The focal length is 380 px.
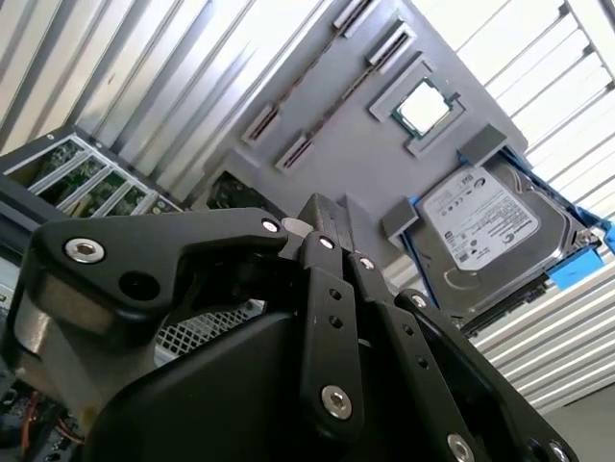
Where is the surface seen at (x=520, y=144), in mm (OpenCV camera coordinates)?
(188, -75, 331)

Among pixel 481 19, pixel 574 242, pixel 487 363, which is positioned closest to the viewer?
pixel 487 363

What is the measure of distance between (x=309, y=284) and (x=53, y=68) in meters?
0.33

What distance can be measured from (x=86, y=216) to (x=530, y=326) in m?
0.48

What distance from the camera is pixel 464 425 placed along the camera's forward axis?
7.0cm

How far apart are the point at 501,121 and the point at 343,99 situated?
0.447 ft

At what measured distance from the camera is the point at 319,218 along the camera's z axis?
0.477 ft

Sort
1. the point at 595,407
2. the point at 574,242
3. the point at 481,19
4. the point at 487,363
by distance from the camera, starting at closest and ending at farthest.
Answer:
the point at 487,363
the point at 574,242
the point at 481,19
the point at 595,407

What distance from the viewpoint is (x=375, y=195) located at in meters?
0.36

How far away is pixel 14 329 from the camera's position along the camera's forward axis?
0.233ft

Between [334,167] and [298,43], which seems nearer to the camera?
[298,43]

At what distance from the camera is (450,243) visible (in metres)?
0.29

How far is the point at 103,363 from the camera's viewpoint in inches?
2.52

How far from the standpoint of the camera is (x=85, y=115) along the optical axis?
1.068ft

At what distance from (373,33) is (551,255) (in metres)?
0.20

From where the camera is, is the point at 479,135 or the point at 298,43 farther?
the point at 479,135

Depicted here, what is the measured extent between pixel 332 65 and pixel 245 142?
0.10 m

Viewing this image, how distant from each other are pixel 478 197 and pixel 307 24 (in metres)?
0.19

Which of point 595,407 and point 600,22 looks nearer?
point 600,22

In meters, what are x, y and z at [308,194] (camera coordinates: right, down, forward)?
(0.002, -0.033, 0.358)

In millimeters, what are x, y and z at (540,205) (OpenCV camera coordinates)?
(153, -16, 246)

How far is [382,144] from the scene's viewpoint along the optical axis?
1.090 feet

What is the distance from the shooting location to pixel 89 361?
0.207 feet
